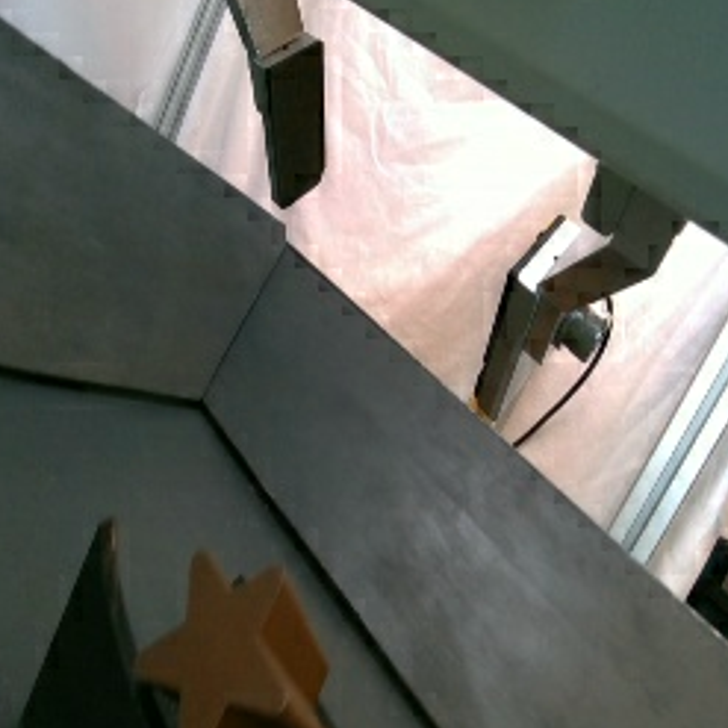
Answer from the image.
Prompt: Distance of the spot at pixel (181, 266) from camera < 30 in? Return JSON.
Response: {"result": true}

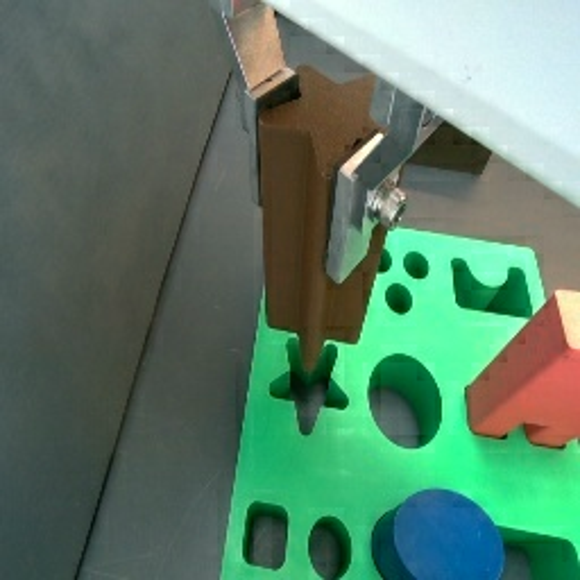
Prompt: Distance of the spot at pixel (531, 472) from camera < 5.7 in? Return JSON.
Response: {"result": false}

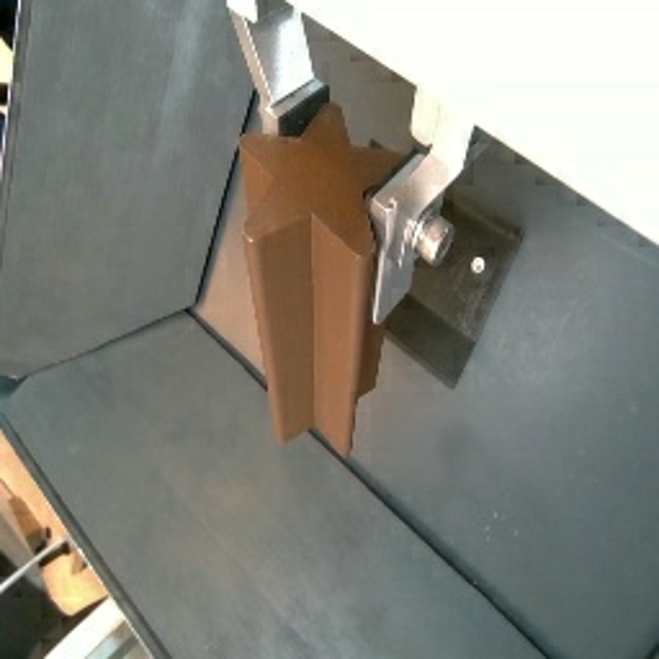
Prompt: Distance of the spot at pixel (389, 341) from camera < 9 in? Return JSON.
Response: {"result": false}

